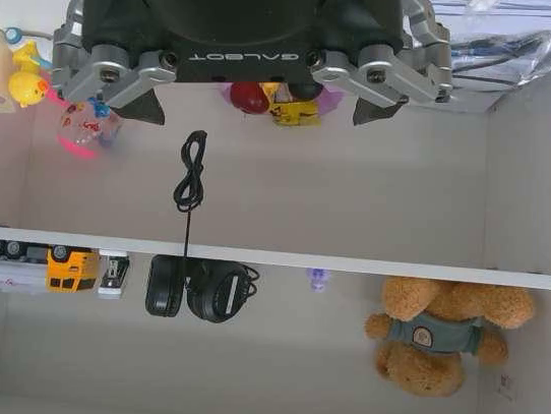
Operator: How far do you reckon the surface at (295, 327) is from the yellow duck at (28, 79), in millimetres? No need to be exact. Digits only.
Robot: 638
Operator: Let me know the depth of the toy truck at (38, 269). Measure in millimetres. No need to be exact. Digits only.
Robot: 702
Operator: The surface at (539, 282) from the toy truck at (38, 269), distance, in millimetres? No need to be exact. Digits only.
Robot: 791
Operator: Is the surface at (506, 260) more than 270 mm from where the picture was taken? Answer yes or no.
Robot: Yes
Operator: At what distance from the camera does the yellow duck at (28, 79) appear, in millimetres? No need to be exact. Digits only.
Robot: 644
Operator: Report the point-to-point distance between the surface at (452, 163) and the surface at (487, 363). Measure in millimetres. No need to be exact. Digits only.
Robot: 370
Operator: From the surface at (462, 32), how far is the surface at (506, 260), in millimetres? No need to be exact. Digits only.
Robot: 376
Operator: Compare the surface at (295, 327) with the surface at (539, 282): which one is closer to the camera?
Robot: surface at (539, 282)
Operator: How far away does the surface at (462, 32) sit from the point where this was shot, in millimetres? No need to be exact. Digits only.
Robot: 531
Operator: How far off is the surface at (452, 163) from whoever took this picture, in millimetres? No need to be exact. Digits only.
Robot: 781
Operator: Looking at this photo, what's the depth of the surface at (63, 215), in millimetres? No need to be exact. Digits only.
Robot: 838
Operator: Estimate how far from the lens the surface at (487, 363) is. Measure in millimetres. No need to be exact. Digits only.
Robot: 649
